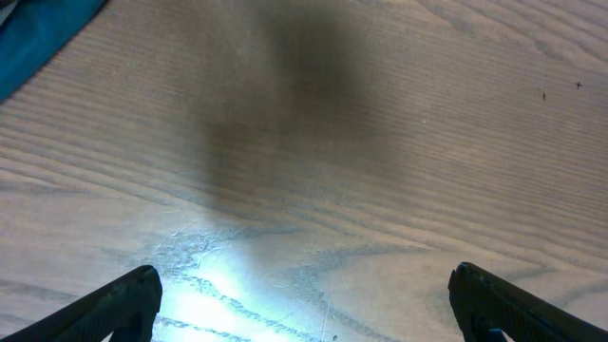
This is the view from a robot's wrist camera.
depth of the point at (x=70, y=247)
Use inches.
7.8
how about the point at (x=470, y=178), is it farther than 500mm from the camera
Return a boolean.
false
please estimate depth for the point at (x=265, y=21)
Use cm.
22.7
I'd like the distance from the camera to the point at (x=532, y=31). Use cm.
26.6
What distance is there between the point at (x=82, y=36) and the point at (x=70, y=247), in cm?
14.0
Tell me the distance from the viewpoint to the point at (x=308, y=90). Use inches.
9.1
